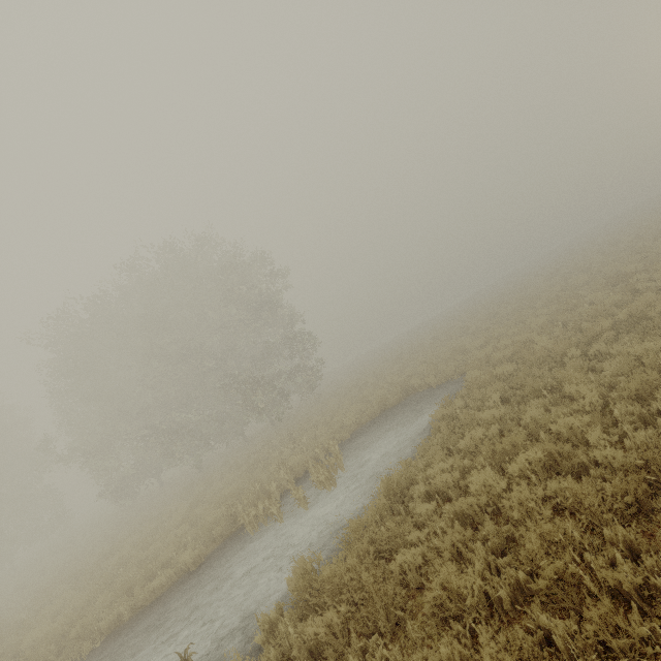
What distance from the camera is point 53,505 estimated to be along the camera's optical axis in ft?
105

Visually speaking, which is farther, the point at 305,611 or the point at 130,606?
the point at 130,606

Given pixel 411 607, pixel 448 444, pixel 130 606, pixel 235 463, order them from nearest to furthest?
pixel 411 607 → pixel 448 444 → pixel 130 606 → pixel 235 463

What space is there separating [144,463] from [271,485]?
62.2 feet

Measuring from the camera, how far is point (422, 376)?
16781 millimetres

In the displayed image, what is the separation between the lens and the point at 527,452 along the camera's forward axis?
5402 millimetres

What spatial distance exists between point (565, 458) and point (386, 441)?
685 centimetres

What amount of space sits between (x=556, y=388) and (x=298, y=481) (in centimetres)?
920

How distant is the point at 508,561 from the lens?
4309 millimetres

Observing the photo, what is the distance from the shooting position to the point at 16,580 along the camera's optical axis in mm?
22656

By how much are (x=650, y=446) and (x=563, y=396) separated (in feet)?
10.3

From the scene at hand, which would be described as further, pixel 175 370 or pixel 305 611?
pixel 175 370

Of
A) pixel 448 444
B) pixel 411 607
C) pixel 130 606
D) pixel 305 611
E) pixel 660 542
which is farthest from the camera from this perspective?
pixel 130 606

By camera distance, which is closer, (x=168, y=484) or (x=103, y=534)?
(x=103, y=534)

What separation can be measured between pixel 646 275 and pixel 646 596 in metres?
13.0

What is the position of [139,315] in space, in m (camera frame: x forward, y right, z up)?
(24.25, -13.98, 1.10)

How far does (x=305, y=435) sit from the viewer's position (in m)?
16.9

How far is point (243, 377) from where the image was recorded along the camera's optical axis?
75.5 feet

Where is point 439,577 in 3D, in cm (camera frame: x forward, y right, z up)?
(412, 136, -308)

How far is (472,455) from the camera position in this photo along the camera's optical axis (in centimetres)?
704

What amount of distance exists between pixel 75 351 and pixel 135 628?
2149 cm

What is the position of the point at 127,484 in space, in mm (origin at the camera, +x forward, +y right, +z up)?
(24859, -15265, -11614)

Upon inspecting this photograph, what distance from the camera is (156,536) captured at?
47.6ft
